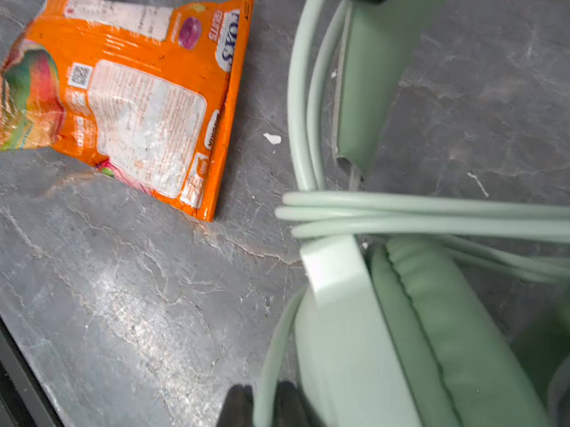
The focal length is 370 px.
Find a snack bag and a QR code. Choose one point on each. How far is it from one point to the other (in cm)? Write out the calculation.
Snack bag: pixel (119, 78), depth ≈ 19.5 cm
QR code: pixel (82, 71), depth ≈ 19.7 cm
Difference across the image ≈ 2.1 cm
Depth difference = 19.7 − 19.5 = 0.2 cm
Distance = √(difference across the image² + depth difference²) = √(2.1² + 0.2²) = 2.1 cm
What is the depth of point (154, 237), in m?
0.22
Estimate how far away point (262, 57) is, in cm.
24.0
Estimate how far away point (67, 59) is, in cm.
19.9
